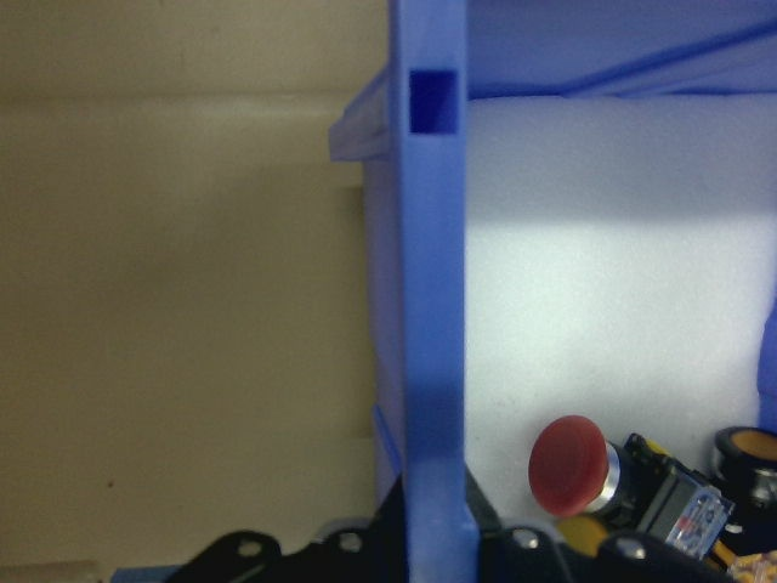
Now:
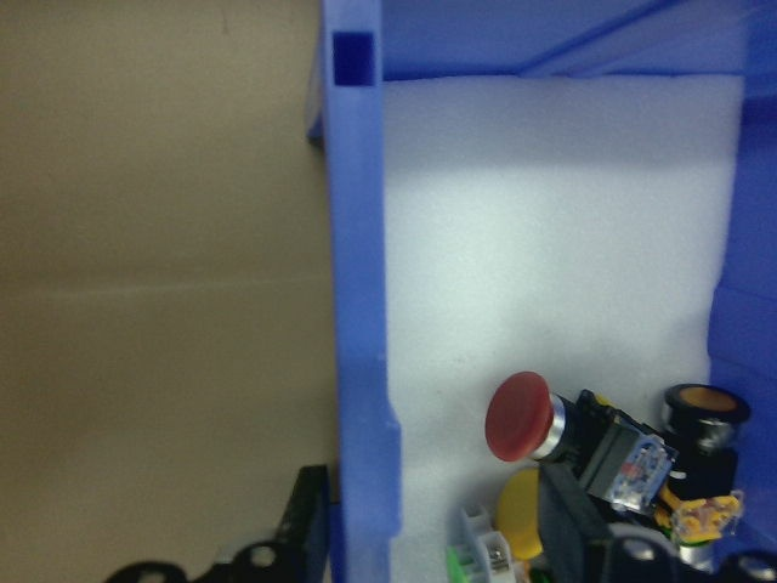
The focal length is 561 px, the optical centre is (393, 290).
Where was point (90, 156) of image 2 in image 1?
out of view
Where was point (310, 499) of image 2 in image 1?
on the gripper
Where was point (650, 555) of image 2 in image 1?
on the gripper
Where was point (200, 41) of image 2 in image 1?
out of view
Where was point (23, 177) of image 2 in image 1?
out of view
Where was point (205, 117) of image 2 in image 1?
out of view
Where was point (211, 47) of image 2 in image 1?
out of view
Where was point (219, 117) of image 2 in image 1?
out of view
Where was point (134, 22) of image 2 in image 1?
out of view
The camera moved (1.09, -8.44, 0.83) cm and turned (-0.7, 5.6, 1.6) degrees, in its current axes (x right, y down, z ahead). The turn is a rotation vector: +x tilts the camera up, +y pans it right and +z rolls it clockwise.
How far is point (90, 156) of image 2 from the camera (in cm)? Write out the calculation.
Same point in image 1: out of view, so can't triangulate
Depth by eye ≈ 21.3 cm
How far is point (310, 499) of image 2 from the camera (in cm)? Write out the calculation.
Same point in image 1: it moves with the camera, so can't triangulate
Depth by eye ≈ 13.4 cm
